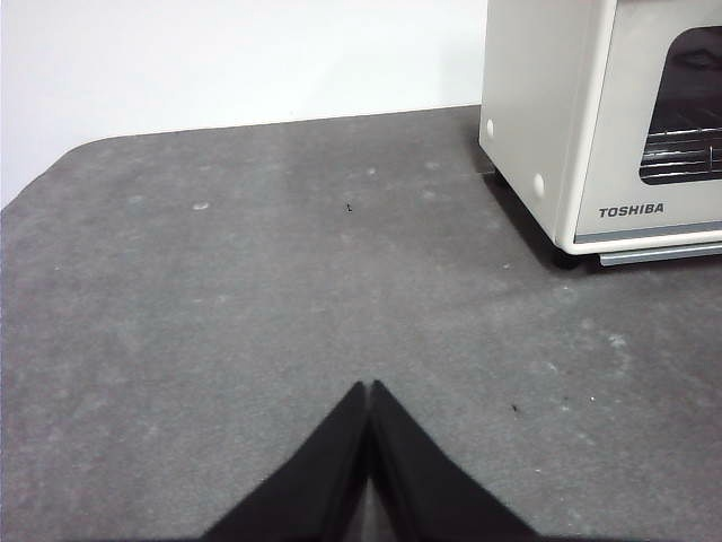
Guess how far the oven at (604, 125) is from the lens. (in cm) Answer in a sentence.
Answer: The camera is separated from the oven at (604, 125) by 28.9 centimeters.
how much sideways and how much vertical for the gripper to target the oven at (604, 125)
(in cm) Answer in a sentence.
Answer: Getting the TCP in line with the oven at (604, 125) takes 13.1 centimeters to the right and 4.6 centimeters up.
